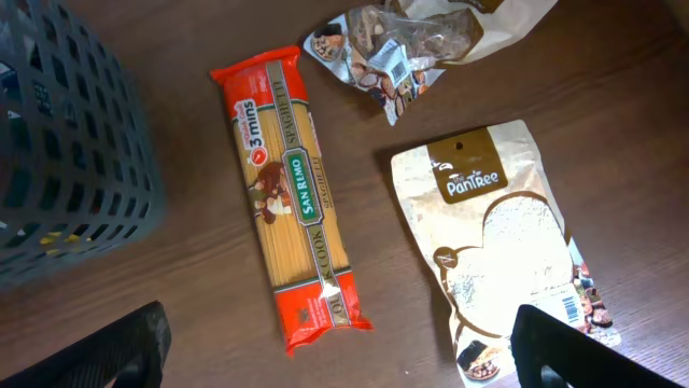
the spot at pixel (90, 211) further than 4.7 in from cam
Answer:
yes
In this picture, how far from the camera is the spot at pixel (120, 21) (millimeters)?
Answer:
437 mm
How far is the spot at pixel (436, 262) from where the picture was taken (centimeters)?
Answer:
34.2 cm
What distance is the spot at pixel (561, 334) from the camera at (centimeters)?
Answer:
7.5 cm
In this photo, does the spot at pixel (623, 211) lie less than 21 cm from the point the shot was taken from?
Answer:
no
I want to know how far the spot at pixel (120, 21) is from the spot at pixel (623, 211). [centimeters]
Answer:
61.9 cm
